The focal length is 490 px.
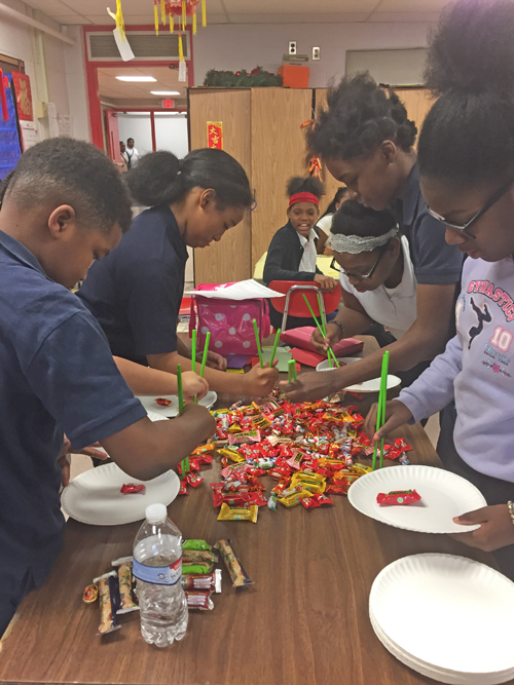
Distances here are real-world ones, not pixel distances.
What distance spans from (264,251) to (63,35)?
3303 millimetres

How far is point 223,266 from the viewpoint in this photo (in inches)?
222

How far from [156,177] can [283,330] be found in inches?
39.7

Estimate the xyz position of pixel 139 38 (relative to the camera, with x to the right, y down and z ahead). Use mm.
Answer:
(-1365, -3529, 5738)

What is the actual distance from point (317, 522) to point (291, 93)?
500 centimetres

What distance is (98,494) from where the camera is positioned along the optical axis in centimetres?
108

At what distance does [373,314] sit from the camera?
196 cm

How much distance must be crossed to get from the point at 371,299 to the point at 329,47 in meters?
4.80

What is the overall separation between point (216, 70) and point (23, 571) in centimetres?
581

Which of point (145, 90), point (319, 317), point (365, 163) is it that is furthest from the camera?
point (145, 90)

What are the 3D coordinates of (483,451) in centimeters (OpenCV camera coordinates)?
(48, 23, 106)

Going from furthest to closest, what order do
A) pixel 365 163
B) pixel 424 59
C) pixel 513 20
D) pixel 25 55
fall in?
pixel 25 55
pixel 365 163
pixel 424 59
pixel 513 20

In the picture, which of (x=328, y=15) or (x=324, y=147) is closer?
(x=324, y=147)

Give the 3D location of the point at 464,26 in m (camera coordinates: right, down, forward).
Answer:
(0.42, -0.65, 1.01)

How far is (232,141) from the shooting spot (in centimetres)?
527

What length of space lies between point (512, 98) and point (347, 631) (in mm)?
920

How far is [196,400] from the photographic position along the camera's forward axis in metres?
1.33

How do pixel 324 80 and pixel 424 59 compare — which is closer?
pixel 424 59

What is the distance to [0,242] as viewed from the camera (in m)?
0.81

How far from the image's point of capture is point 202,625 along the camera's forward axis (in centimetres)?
76

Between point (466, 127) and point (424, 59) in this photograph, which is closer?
point (466, 127)

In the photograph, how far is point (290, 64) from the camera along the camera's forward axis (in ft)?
17.6

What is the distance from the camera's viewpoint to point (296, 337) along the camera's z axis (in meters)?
2.06
